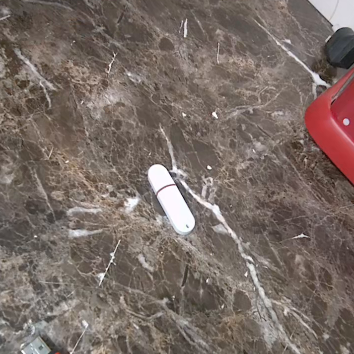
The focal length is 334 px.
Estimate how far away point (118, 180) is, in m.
0.269
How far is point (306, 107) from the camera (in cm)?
36.9
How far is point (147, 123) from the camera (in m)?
0.297
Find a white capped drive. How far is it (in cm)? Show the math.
Location: (170, 199)
Opposite edges: (152, 165), (189, 233)
Span in the image = √((189 − 152)² + (233 − 165)²) = 77 px
Actual span ≈ 6.1 cm
Depth = focal length × actual span ÷ span in the image = 334 × 6.1 ÷ 77 = 26.5 cm
